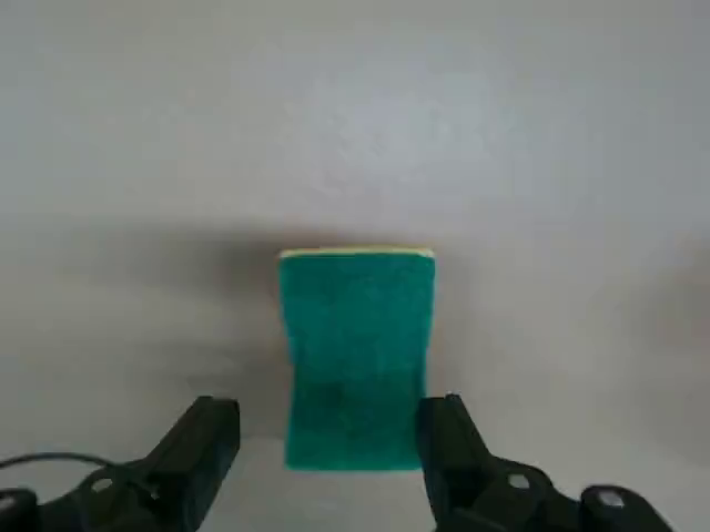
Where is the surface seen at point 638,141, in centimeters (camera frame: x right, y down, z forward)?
(13.6, -6.3, 20.6)

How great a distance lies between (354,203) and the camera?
206mm

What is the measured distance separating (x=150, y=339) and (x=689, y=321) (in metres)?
0.278

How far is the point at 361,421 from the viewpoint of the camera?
0.195m

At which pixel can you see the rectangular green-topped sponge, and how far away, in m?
(355, 357), 0.191 m

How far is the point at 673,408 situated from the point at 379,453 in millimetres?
166

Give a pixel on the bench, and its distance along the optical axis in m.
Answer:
(355, 123), 0.200 m

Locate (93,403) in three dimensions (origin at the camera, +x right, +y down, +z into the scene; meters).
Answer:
(-0.136, 0.069, 0.219)

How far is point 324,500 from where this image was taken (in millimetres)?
232

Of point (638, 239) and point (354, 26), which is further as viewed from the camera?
point (638, 239)

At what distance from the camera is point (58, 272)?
8.15 inches

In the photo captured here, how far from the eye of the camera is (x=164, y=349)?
0.215 m

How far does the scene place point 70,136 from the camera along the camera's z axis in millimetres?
197

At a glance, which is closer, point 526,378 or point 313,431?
point 313,431

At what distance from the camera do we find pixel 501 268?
0.703 feet

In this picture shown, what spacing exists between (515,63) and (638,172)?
0.081 meters

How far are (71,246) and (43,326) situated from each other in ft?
0.143

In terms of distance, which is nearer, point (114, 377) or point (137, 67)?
point (137, 67)

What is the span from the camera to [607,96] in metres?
0.202
